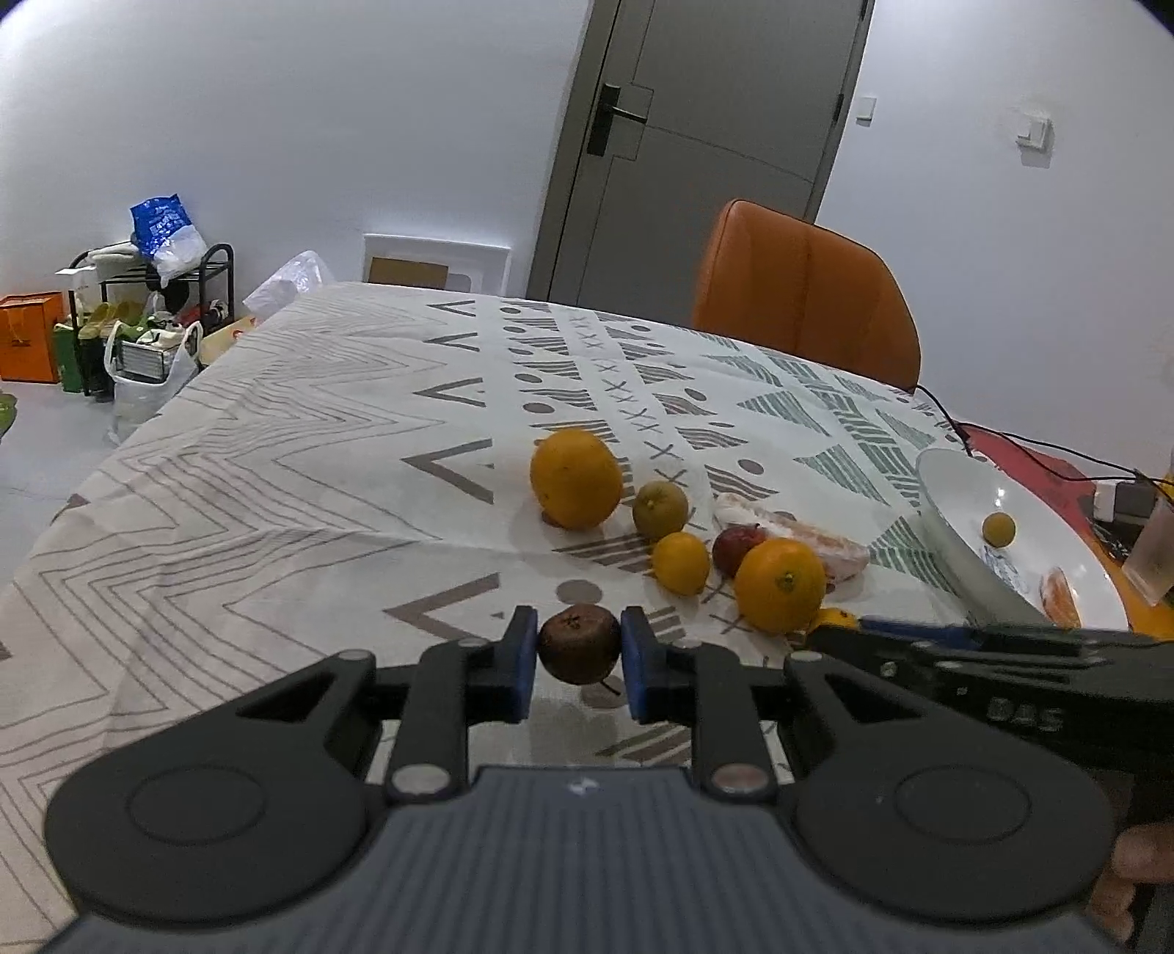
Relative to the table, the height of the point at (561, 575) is 0 cm.
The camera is 15 cm above the table.
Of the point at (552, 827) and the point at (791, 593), the point at (791, 593) is lower.
